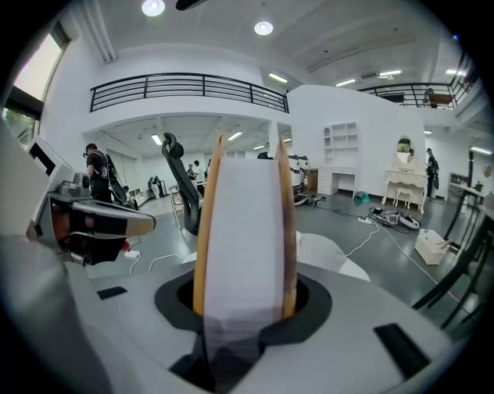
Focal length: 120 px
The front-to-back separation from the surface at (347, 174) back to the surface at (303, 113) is 0.55 m.
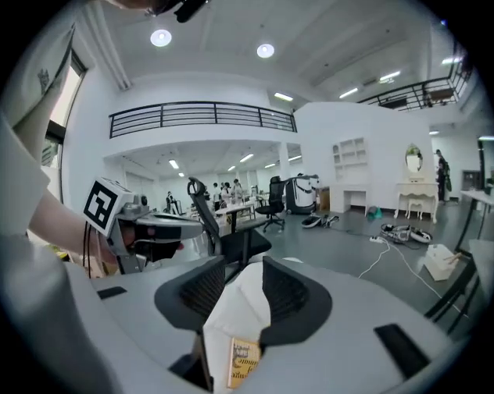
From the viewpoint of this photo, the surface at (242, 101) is 3.37 m away.
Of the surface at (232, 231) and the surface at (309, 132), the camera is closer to the surface at (232, 231).
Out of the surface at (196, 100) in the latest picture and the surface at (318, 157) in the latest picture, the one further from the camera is the surface at (318, 157) in the latest picture.
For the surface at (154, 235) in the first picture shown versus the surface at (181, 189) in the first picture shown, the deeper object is the surface at (154, 235) in the first picture shown.
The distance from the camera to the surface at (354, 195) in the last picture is 2.74 m.
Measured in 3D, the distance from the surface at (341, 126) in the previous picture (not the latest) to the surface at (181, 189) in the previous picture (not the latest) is 3.84 m.
